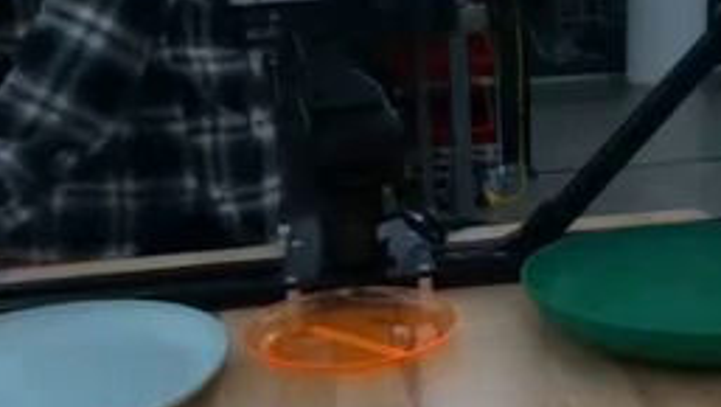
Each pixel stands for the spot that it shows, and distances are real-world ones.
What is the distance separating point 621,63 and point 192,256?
5.147 m

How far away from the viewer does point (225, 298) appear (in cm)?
78.4

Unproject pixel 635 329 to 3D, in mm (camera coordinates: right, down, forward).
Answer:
(175, 80, 561)

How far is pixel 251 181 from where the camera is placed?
3.393 ft

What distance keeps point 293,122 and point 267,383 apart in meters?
0.228

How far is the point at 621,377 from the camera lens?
0.566m

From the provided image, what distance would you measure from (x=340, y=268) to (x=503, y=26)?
0.283 m

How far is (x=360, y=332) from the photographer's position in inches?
26.54

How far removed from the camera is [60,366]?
662 millimetres

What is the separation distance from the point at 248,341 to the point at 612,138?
1.151 ft

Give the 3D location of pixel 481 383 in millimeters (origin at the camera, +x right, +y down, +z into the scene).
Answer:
(78, 116, 575)

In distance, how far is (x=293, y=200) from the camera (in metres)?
0.759

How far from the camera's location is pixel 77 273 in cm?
88.6

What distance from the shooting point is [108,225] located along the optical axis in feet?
3.247

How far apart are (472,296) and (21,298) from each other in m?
0.407

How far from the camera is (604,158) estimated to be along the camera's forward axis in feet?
2.544

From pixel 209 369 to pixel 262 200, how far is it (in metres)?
0.445

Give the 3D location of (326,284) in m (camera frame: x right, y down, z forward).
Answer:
(-0.027, 0.069, 0.765)
